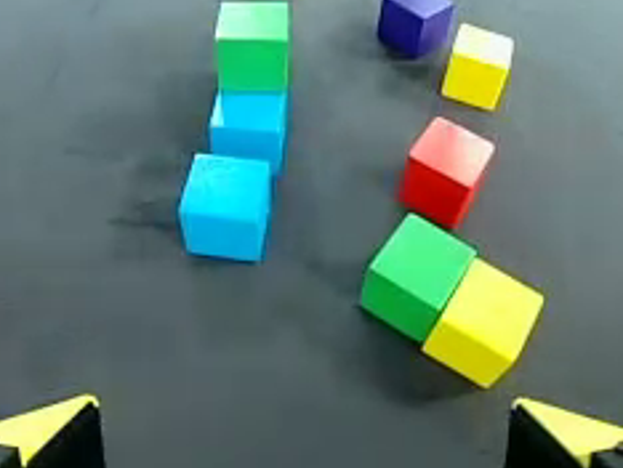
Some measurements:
Working up from the photo's lower edge, would the green cube located at (416, 272) be met later than the red cube located at (451, 158)? no
To grab the blue cube located at (227, 198) from the side while staying clear of the green cube located at (416, 272), approach from its left or right side, camera's view? left
Suppose the green cube located at (416, 272) stays put and the blue cube located at (227, 198) gets nudged toward it. Seen from the camera, does the blue cube located at (227, 198) slide right or left? right
